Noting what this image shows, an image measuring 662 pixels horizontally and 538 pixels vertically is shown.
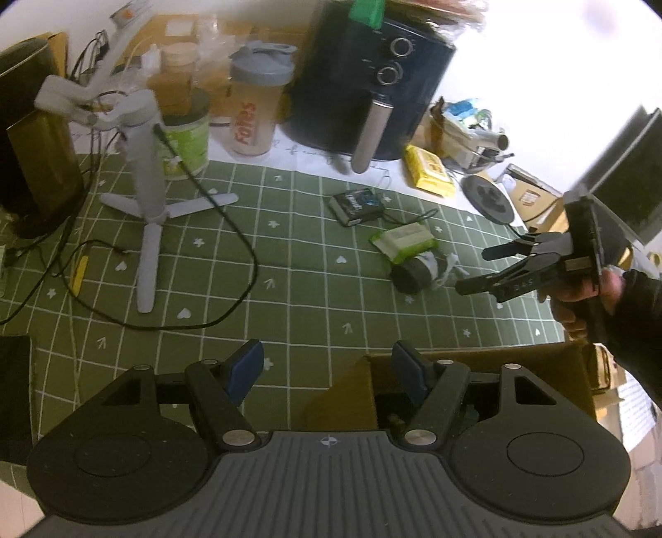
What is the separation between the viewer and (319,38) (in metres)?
0.376

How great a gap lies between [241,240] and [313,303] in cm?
12.6

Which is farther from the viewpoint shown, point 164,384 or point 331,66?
point 331,66

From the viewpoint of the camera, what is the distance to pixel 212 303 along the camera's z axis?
334 millimetres

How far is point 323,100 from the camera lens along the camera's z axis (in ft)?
1.478

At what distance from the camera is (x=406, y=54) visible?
1.174 feet

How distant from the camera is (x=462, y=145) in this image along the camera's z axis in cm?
55.4

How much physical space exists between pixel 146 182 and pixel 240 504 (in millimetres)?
327

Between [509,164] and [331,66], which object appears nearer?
[331,66]

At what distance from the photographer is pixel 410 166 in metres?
0.580

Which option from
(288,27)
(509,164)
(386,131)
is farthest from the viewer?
(509,164)

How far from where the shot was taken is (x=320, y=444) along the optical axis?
60 mm

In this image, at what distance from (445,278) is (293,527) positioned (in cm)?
45.9

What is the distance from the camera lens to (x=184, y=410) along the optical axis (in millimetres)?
259

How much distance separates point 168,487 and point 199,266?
0.340 meters

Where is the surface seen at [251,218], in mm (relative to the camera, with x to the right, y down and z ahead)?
(-107, -80, 415)

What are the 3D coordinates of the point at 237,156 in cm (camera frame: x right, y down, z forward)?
(-15.3, -20.1, 47.5)

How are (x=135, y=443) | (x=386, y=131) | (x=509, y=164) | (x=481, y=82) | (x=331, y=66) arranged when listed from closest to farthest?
(x=135, y=443)
(x=331, y=66)
(x=386, y=131)
(x=481, y=82)
(x=509, y=164)

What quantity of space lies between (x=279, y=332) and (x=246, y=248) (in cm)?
12.1

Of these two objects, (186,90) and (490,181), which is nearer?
(186,90)

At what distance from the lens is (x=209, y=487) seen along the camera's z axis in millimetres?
44

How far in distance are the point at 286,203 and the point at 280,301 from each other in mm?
163

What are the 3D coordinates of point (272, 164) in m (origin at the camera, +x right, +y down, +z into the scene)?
(-0.094, -0.187, 0.487)
